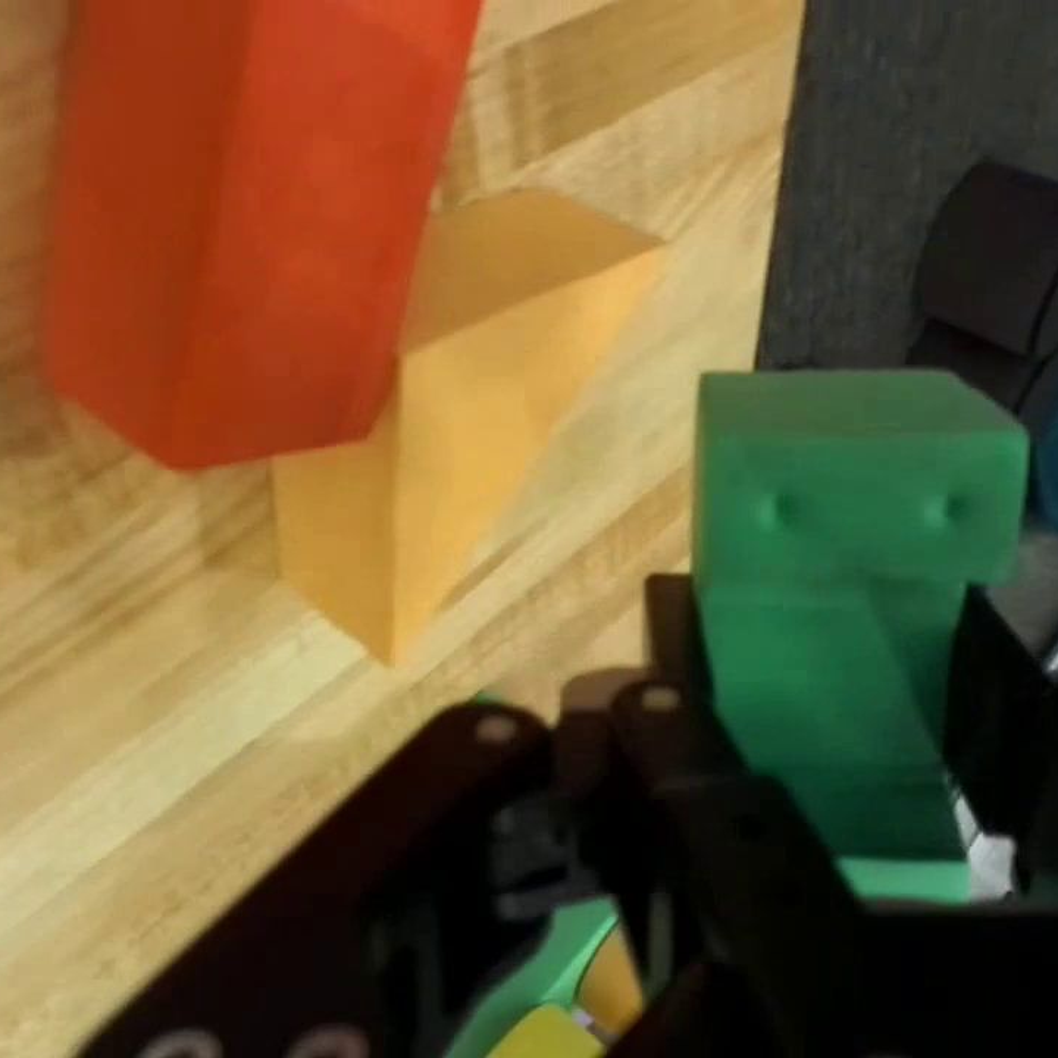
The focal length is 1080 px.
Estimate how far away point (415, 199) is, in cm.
15.7
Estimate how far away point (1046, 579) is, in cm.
423.1
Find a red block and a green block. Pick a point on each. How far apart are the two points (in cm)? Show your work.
Red block: pixel (253, 234), depth ≈ 14.0 cm
Green block: pixel (863, 484), depth ≈ 13.7 cm
Difference in the image plane ≈ 8.5 cm
Depth difference = 14.0 − 13.7 = 0.3 cm
Total distance = √(difference in the image plane² + depth difference²) = √(8.5² + 0.3²) = 8.5 cm
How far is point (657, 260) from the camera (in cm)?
21.7
